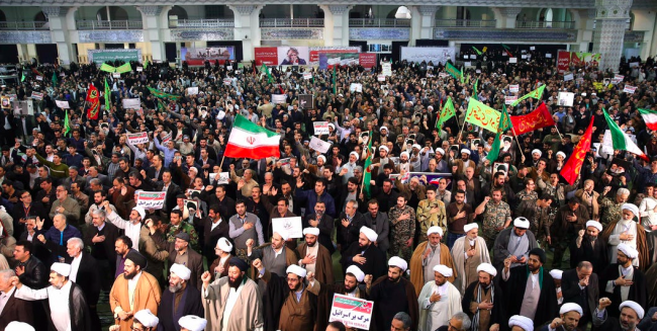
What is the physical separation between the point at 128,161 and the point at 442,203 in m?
5.40

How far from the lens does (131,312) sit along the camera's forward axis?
4734 mm

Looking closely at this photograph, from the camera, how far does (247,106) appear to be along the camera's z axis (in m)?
16.9

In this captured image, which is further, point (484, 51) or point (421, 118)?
point (484, 51)

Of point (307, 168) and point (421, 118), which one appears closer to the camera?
point (307, 168)

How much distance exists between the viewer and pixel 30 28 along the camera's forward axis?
3450cm

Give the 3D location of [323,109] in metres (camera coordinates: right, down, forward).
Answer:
(-0.13, -1.60, 15.45)

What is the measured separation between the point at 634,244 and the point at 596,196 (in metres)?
1.26

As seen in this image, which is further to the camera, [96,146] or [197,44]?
[197,44]

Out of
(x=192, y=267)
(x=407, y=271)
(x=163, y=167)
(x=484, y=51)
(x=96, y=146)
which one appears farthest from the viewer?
(x=484, y=51)

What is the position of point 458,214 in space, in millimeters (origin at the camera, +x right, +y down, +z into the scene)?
(1573, 587, 6492)

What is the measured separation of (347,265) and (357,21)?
32.4 metres

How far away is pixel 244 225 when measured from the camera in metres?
6.05

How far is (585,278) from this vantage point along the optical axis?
5004mm

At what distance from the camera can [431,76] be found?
77.9 ft

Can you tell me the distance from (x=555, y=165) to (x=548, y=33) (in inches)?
1216

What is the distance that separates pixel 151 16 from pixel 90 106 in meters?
21.5

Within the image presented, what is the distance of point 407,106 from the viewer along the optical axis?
14.5 metres

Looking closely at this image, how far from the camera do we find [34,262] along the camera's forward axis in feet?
16.8

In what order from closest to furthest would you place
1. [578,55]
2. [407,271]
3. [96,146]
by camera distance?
[407,271] < [96,146] < [578,55]

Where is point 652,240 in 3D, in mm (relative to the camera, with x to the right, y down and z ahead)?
(3658, 845, 6055)

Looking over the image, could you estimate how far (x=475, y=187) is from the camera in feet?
25.2

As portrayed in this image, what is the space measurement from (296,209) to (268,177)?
1.97 feet
